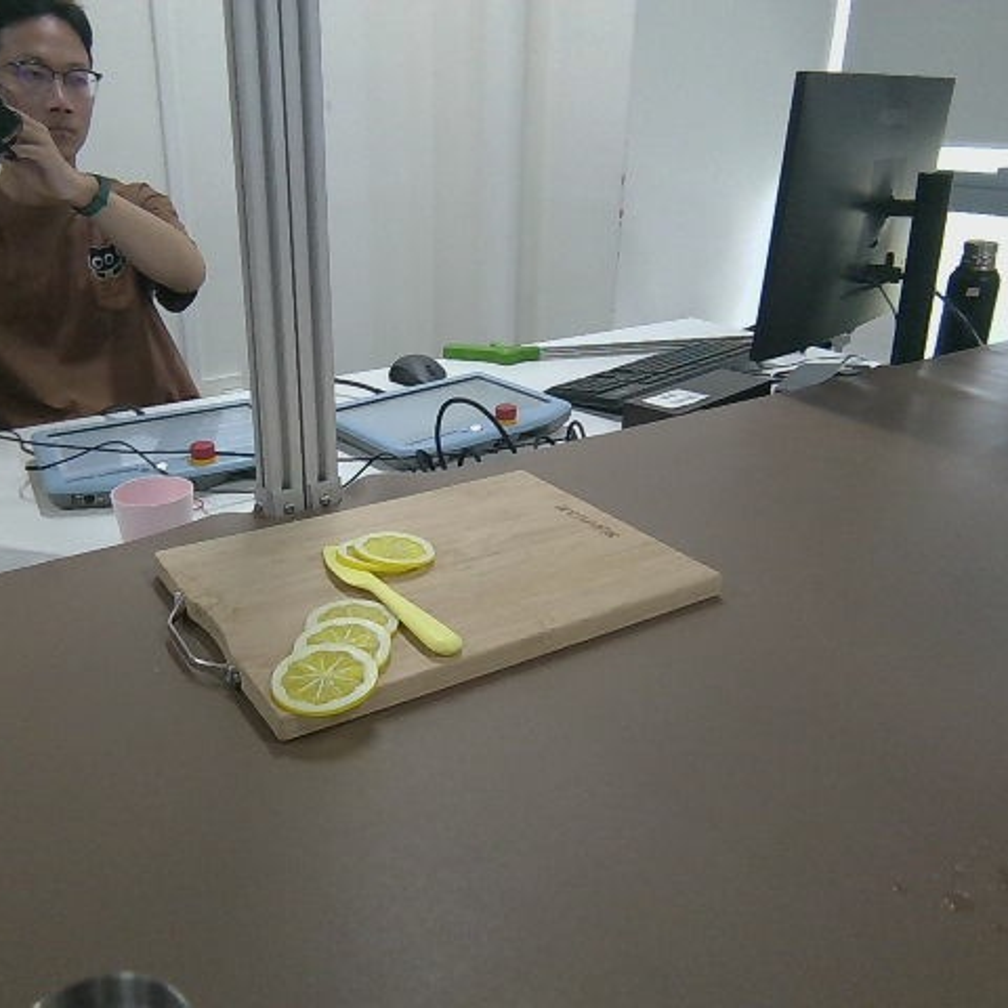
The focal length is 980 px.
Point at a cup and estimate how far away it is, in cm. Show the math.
Location: (150, 505)
Endpoints: (117, 515), (192, 490)
Apparent size = √((192 - 117)² + (515 - 490)²) = 79 px
Real size ≈ 7.5 cm
Depth = focal length · real size / apparent size = 980 · 7.5 / 79 = 93.0 cm
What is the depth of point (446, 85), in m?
2.838
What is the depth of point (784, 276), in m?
1.114
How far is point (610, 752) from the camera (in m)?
0.517
